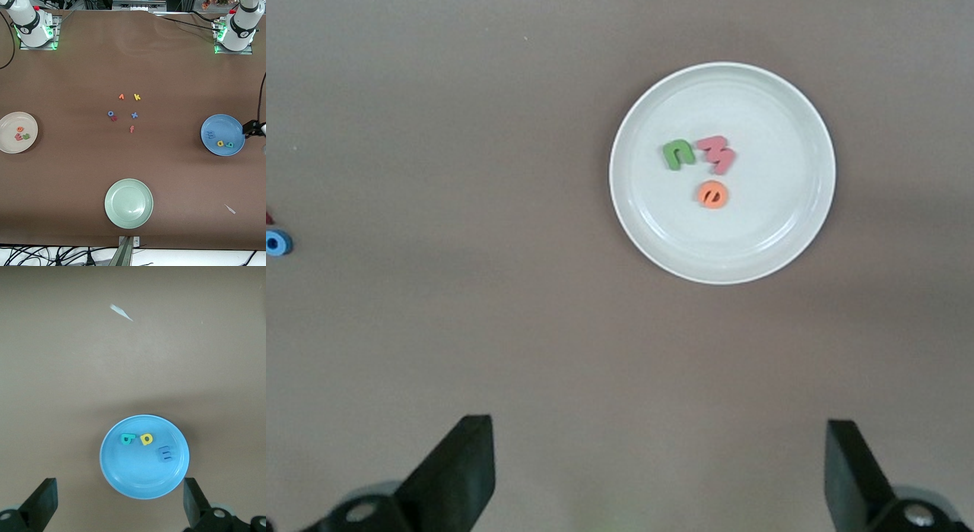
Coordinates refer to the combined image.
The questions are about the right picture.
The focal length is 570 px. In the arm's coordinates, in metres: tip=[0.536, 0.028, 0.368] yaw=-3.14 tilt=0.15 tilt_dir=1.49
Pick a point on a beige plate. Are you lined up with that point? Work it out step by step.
Beige plate: at (771, 238)
Going straight down, the gripper lands at: (689, 185)
Error right in the picture ≈ 0.075 m
Error up in the picture ≈ -0.050 m
Picture right, in the arm's axes = (cos(yaw), sin(yaw)) = (cos(-3.14), sin(-3.14)) = (-1.000, -0.002)
Picture up, in the arm's axes = (-sin(yaw), cos(yaw)) = (0.002, -1.000)
Move = error right · picture right + error up · picture up = 0.075 · (-1.000, -0.002) + (-0.050) · (0.002, -1.000) = (-0.075, 0.050) m
Target = tip + move = (0.536, 0.028) + (-0.075, 0.050) = (0.461, 0.078) m
Length of the move = √((-0.075)² + 0.050²) = 0.090 m
Lined up (within 0.02 m)? 0.090 ≥ 0.02, so no
